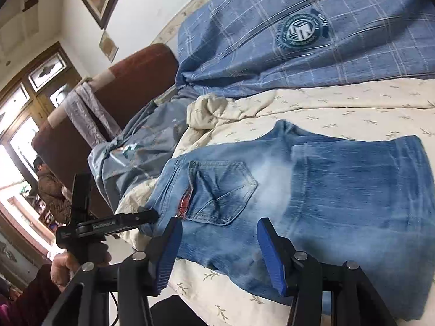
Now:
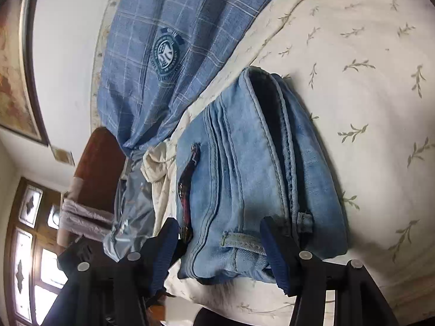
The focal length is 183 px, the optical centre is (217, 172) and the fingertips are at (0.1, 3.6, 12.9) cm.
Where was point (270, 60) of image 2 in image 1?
[410, 125]
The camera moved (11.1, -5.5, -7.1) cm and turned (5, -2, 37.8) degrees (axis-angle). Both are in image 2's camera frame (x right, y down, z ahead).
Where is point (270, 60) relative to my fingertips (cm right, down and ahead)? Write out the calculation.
Same point in image 1: (410, 125)
Lens distortion: too large to triangulate
Estimated depth ≈ 21.2 cm
Right of the camera ≈ 7.4 cm
Down from the camera ≈ -15.8 cm
Offset = (right, down, depth) - fingertips = (7.4, -15.8, 21.2) - (0.1, 3.6, 12.9) = (7.3, -19.4, 8.3) cm
Between the fingers? no
